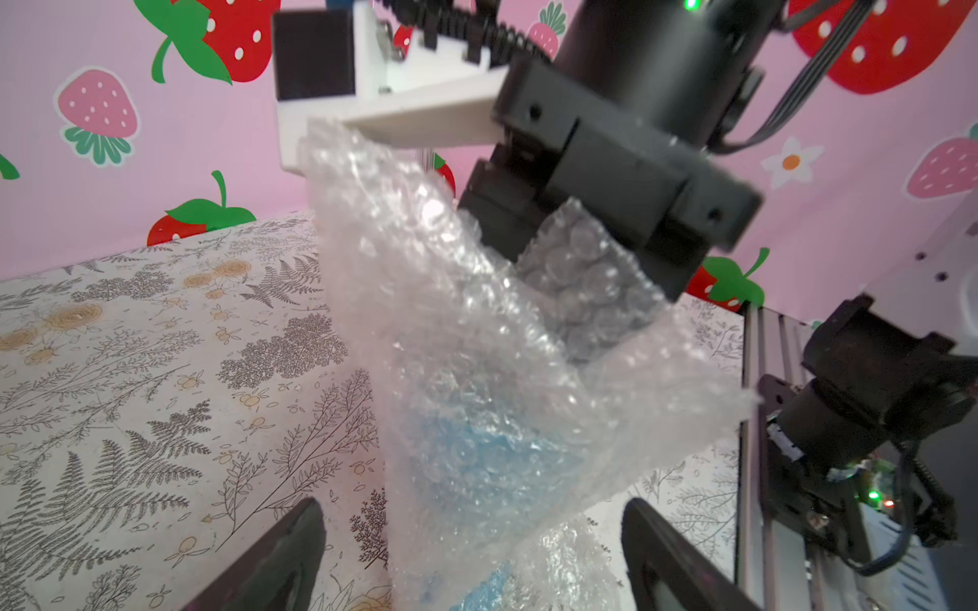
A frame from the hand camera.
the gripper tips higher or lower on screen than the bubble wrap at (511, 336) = lower
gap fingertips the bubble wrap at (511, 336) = 5 centimetres
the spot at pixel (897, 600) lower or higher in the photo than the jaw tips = lower
